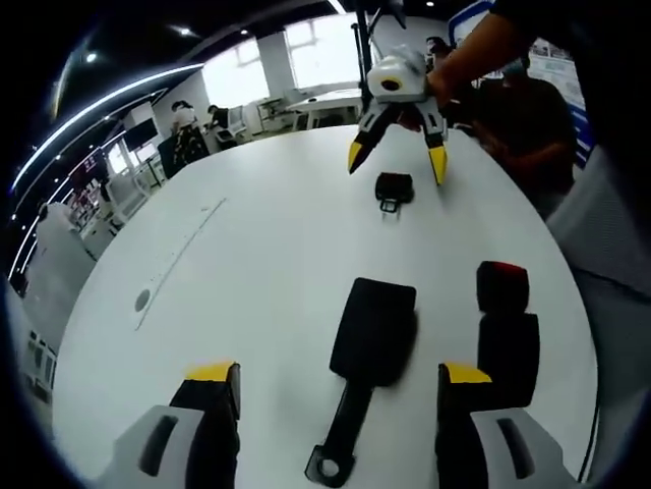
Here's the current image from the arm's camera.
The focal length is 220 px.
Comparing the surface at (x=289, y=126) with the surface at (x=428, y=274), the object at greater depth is the surface at (x=289, y=126).
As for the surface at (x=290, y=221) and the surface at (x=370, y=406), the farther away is the surface at (x=290, y=221).
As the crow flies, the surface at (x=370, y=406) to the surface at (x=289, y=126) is 4792 millimetres.
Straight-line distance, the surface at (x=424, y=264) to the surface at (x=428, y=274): 13 millimetres.
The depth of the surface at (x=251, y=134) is 3791 millimetres.
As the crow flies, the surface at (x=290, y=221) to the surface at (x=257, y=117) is 4870 millimetres.
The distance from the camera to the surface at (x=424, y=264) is 198 millimetres.
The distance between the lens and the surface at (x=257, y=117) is 3682 millimetres.
